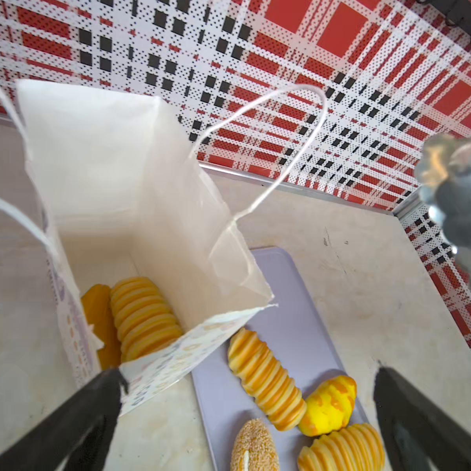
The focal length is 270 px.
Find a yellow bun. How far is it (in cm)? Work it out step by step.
Position in the image: (253, 444)
Edge pixels: (234, 444), (274, 444)
Size in pixels = 274 - 234 = 40 px
True size ~ 5.1 cm
Distance from the camera = focal length * true size / size in pixels = 270 * 5.1 / 40 = 34.4 cm
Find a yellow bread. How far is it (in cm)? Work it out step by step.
Position in the image: (256, 367)
Edge pixels: (247, 393), (282, 367)
Size in pixels = sqrt((282 - 247)**2 + (393 - 367)**2) = 44 px
True size ~ 6.1 cm
Distance from the camera = focal length * true size / size in pixels = 270 * 6.1 / 44 = 37.4 cm
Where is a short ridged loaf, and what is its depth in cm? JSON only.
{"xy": [146, 322], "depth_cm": 32.2}
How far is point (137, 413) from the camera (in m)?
0.335
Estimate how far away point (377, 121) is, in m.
0.675
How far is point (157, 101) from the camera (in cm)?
25.4
